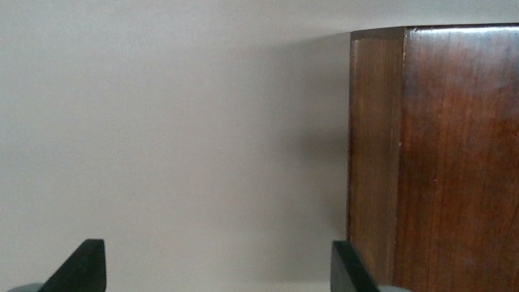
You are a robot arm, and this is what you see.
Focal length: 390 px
Could you tell me how far to the left or right the drawer box located at x=453, y=171 is from the fingers? Use a full sentence.
The arm's lateral step to align the jaws with the drawer box located at x=453, y=171 is 220 millimeters right.
